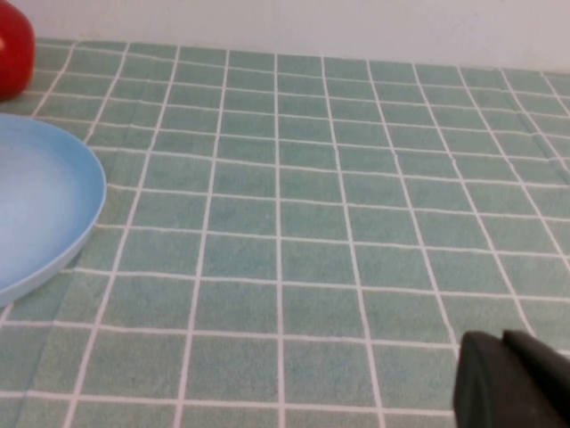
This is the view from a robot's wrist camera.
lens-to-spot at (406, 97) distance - 0.534m
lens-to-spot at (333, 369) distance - 0.303m
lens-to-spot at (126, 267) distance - 0.334m
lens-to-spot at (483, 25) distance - 0.569m
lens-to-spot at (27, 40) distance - 0.428m
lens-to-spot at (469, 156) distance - 0.468m
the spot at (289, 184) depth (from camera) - 0.413m
